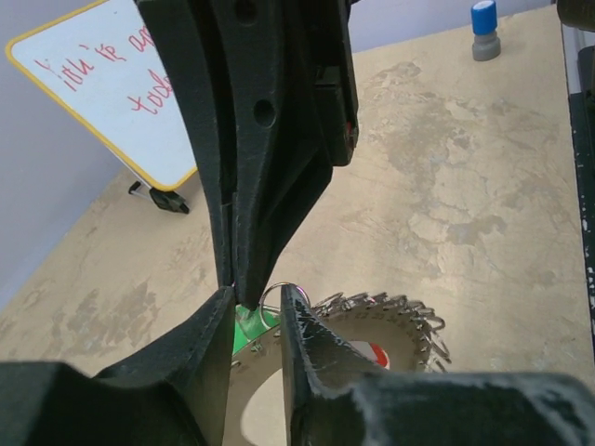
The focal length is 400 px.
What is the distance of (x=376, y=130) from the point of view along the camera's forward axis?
505 mm

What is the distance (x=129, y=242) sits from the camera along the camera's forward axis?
554 mm

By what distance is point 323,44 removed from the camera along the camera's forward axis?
0.159 m

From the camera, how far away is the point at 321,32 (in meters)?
0.156

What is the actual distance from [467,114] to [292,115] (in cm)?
35.8

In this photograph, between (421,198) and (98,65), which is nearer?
(421,198)

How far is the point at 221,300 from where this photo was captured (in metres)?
0.122

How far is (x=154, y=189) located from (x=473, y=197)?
1.307 feet

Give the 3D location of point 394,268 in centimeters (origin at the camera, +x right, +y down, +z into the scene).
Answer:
(8.4, 4.0, 35.3)

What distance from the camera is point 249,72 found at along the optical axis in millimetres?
134

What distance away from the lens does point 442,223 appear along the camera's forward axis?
368 mm

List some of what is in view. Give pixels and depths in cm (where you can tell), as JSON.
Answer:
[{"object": "red tag", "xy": [377, 355]}, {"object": "green-tagged key", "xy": [254, 329]}, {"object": "blue-capped marker", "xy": [484, 28], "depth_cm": 49.6}]

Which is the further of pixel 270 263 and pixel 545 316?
pixel 545 316

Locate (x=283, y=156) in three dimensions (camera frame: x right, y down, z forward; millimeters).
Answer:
(-6, -28, 171)

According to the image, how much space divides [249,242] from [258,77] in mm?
60

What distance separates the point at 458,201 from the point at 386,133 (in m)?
0.151

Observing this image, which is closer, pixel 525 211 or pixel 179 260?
pixel 525 211

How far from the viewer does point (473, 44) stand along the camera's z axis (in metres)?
0.519
